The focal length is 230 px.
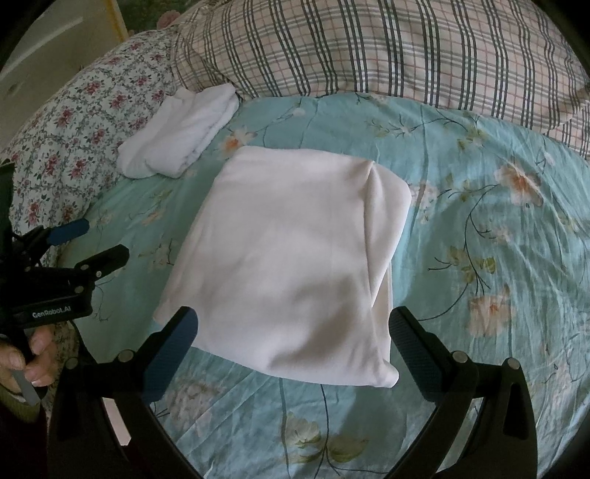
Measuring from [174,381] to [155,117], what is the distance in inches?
29.68

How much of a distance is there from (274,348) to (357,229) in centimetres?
14.5

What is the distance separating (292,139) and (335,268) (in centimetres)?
31.1

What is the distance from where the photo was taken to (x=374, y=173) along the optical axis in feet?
0.846

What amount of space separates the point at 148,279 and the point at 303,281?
0.855 ft

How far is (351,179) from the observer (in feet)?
0.868

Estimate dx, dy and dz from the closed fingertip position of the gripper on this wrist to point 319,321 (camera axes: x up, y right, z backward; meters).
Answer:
(-0.030, 0.022, -0.056)

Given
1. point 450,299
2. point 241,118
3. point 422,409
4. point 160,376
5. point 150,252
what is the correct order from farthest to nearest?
1. point 241,118
2. point 150,252
3. point 450,299
4. point 422,409
5. point 160,376

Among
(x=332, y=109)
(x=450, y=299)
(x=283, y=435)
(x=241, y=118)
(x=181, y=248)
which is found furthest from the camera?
(x=241, y=118)

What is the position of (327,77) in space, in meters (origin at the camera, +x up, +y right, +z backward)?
(0.391, 0.082, -0.422)

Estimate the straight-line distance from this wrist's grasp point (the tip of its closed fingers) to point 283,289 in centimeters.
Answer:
8.0

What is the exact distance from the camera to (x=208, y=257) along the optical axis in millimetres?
231

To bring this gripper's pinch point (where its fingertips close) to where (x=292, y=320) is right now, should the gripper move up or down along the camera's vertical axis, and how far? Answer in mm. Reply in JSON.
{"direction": "down", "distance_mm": 30}

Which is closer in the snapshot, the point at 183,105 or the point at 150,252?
the point at 150,252

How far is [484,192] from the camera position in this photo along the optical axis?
0.250 meters

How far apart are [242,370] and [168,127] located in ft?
2.124

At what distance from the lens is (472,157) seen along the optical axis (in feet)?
0.907

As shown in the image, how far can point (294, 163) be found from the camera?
0.284 m

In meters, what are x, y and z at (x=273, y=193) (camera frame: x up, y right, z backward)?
(0.061, -0.023, -0.269)

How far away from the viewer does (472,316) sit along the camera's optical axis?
0.166 m

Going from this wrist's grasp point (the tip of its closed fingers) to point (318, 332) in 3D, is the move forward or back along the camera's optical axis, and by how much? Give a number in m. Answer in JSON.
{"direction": "forward", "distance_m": 0.050}

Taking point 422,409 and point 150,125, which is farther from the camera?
point 150,125

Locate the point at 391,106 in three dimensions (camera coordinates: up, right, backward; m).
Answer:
(0.279, 0.200, -0.366)

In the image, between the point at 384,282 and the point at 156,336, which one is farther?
the point at 384,282

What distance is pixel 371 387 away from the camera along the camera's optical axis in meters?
0.169

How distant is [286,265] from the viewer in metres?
0.222

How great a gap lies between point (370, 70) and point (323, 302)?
469 mm
